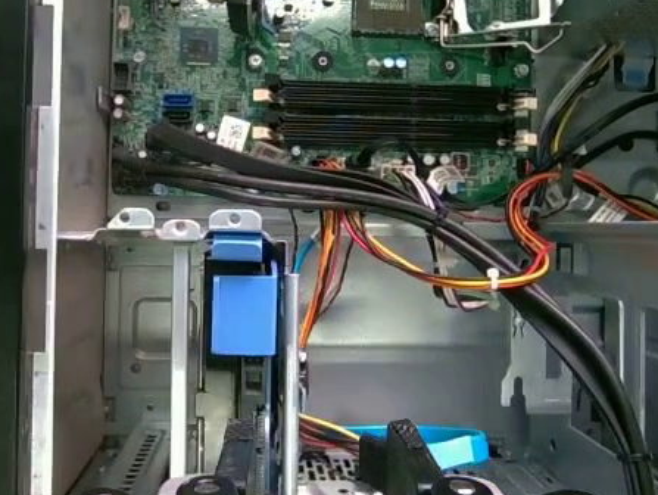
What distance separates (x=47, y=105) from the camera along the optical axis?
172 millimetres

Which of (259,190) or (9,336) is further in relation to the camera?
(259,190)

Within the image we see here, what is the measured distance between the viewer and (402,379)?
1.183 feet

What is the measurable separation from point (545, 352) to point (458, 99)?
0.478ft

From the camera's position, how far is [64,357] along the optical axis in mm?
255

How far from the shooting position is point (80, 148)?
0.265m

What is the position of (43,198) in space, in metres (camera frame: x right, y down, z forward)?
(-0.088, -0.015, 0.173)

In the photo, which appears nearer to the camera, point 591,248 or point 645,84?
point 591,248

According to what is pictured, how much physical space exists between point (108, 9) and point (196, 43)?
2.01 inches

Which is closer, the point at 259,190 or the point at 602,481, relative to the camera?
the point at 259,190

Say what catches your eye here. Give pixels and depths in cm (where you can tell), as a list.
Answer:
- motherboard (333, 30): 33.1 cm
- orange cables (321, 273)

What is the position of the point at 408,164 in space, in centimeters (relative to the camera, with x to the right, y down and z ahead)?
(4.3, -4.6, 32.2)

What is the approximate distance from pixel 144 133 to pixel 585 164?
0.261 meters

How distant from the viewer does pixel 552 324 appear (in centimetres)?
26.0

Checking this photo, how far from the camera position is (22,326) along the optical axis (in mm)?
169

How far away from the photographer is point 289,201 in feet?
0.860

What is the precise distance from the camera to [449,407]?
1.197 feet

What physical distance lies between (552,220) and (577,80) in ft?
0.275
